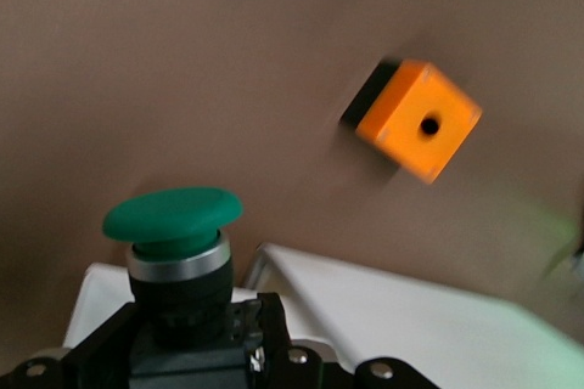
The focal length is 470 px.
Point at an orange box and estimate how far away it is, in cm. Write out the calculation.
Position in the image: (420, 119)
Endpoints: (367, 80), (459, 146)
Size in the image = √((459 - 367)² + (146 - 80)²) = 113 px
Physical size ≈ 9.8 cm
Depth = focal length × physical size / size in the image = 470 × 9.8 / 113 = 40.8 cm
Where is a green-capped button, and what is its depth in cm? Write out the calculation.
Position in the image: (174, 219)
Endpoints: (102, 230), (239, 217)
Size in the image = √((239 - 102)² + (230 - 217)²) = 138 px
Physical size ≈ 3.7 cm
Depth = focal length × physical size / size in the image = 470 × 3.7 / 138 = 12.6 cm
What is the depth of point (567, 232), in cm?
57.2
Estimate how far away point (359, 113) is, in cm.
42.5
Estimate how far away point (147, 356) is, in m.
0.126
